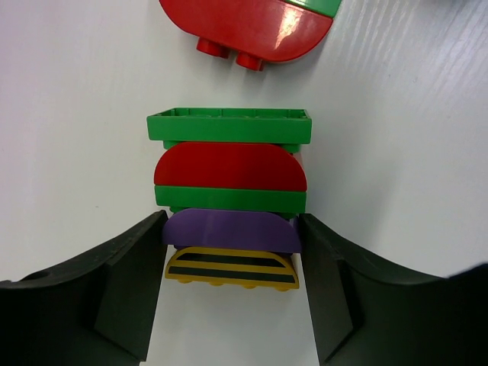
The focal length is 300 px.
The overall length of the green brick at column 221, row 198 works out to 6 cm.
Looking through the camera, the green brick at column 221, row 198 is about 13 cm away.
